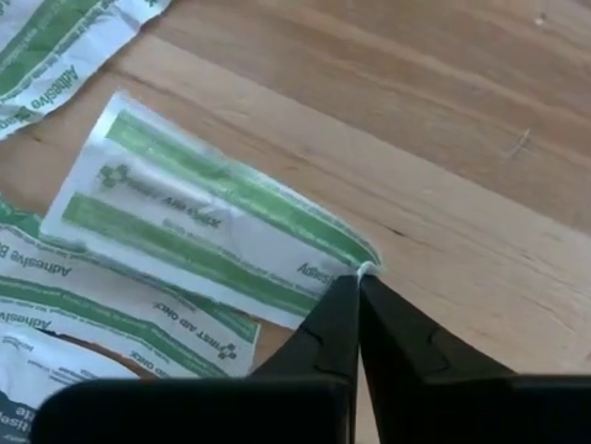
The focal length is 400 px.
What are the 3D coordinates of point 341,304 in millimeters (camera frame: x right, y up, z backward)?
(10, -17, -84)

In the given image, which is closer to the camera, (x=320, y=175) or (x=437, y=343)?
(x=437, y=343)

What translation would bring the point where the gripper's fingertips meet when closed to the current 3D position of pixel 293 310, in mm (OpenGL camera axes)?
(-19, -6, -1)

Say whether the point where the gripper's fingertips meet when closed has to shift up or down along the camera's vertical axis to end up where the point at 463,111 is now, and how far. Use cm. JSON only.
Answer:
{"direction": "up", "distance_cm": 4.4}

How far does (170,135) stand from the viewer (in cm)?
9.7

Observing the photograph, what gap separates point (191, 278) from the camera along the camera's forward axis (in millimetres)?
109

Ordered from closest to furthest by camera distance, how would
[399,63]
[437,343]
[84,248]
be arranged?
[437,343]
[399,63]
[84,248]

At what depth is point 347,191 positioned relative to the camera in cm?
9.8

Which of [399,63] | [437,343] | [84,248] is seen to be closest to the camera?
[437,343]

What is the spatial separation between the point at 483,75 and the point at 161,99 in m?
0.074

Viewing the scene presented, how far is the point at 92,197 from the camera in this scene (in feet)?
0.342

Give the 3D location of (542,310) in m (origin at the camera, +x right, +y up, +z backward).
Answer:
(0.068, -0.024, -0.104)

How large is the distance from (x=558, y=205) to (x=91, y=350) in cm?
13.3

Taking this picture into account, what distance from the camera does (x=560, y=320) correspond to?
0.344ft

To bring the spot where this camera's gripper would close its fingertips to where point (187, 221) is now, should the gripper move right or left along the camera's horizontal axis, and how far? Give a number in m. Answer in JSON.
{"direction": "left", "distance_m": 0.046}

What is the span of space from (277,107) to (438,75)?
38 millimetres

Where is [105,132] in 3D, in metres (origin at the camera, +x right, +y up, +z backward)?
(-0.045, 0.021, -0.098)

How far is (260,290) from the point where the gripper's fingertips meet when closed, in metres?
0.028

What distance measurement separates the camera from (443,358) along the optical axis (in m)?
0.061

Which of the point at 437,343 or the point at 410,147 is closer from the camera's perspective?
the point at 437,343

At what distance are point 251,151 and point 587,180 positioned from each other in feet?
0.271

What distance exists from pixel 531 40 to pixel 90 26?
0.318ft

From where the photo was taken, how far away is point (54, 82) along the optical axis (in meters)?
0.094

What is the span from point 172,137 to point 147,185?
14mm

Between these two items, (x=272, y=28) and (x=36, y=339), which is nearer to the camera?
(x=272, y=28)

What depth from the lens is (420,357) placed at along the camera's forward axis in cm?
6.1

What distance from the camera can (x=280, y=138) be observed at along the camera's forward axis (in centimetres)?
9.5
